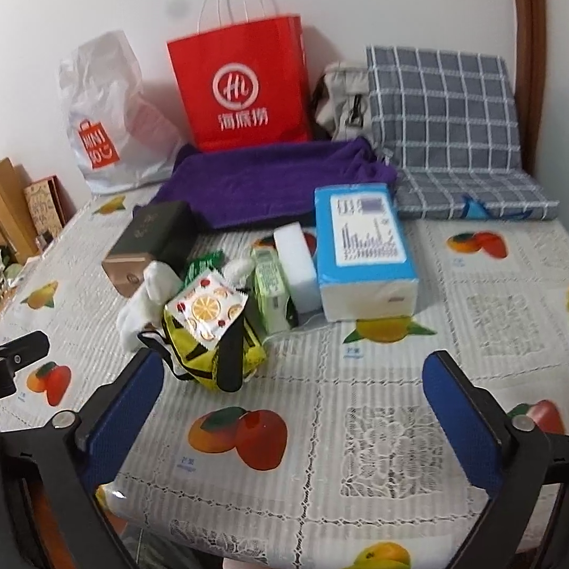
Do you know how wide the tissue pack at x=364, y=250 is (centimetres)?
8.7 centimetres
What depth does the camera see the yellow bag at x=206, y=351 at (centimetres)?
28.0 centimetres
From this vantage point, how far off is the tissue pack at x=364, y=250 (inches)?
11.8 inches
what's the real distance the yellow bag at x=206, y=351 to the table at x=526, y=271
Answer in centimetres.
36.4 centimetres
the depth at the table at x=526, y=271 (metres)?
0.319 metres
